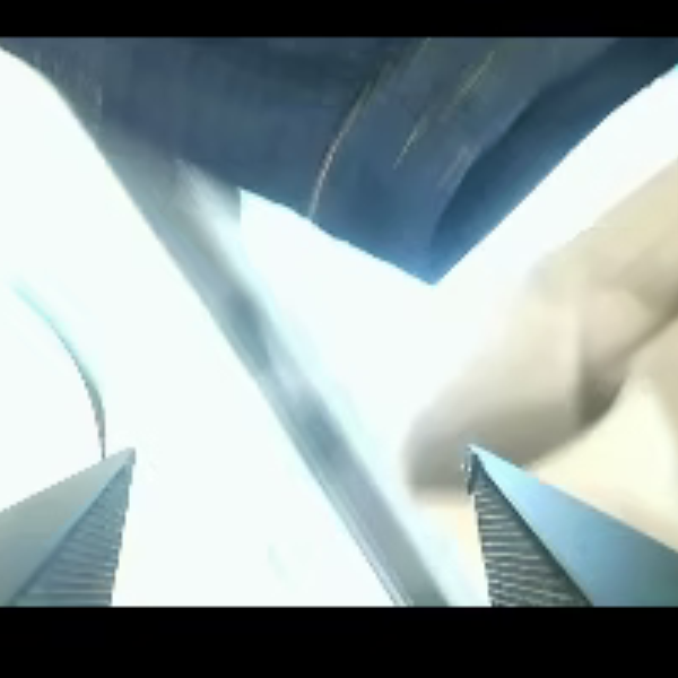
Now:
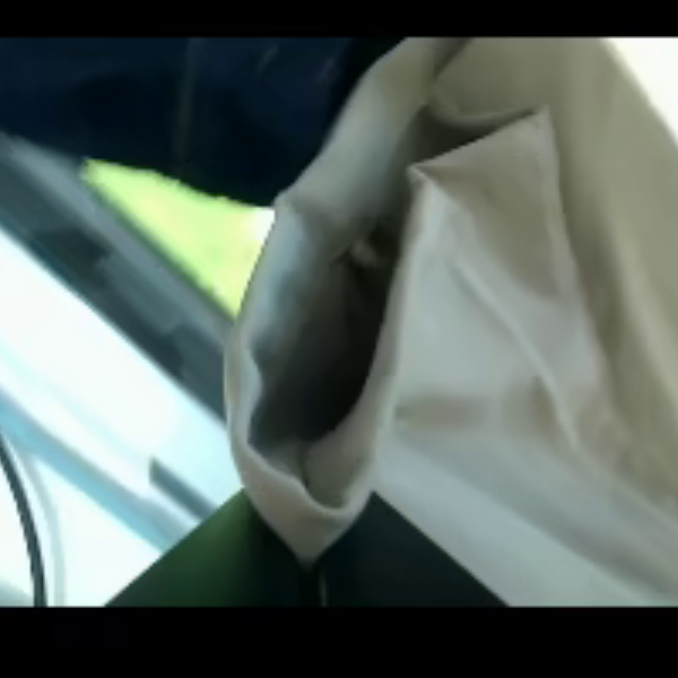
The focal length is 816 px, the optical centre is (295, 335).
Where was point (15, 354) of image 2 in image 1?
[123, 360]
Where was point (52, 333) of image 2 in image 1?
[158, 351]
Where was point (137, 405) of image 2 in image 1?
[214, 433]
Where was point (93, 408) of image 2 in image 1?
[175, 425]
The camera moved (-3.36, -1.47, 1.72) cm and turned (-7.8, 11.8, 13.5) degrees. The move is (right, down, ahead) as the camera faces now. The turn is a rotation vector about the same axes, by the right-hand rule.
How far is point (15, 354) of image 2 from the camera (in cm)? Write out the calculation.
In image 1: (123, 360)
Lens distortion: small
Corrected for the turn = (123, 360) rotated by (7.8, -11.8, -13.5) degrees = (-64, 310)
Parallax in x = -64 - 15 = -79 px
Pixels from centre = -64 - 295 = -359 px
Depth = (focal length * move right - pixels from centre * move ahead) / parallax = (816 * (-3.36) - (-359) * 1.72) / (-79) = (-2741.76 - (-617.48)) / (-79) = -2124.28 / (-79) = 26.9 cm
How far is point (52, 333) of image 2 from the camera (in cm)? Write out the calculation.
In image 1: (158, 351)
Lens distortion: small
Corrected for the turn = (158, 351) rotated by (7.8, -11.8, -13.5) degrees = (-29, 292)
Parallax in x = -29 - 52 = -81 px
Pixels from centre = -29 - 295 = -324 px
Depth = (focal length * move right - pixels from centre * move ahead) / parallax = (816 * (-3.36) - (-324) * 1.72) / (-81) = (-2741.76 - (-557.28)) / (-81) = -2184.48 / (-81) = 27.0 cm
